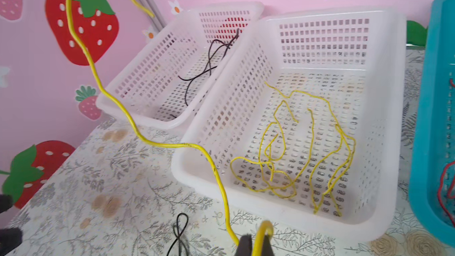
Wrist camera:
If the robot was trying to centre the white perforated plastic basket at 333,54, did its aim overshoot to the right? No
A hand reaching in from which edge of the photo is less likely to knock the white perforated plastic basket at 333,54, right or left? Left
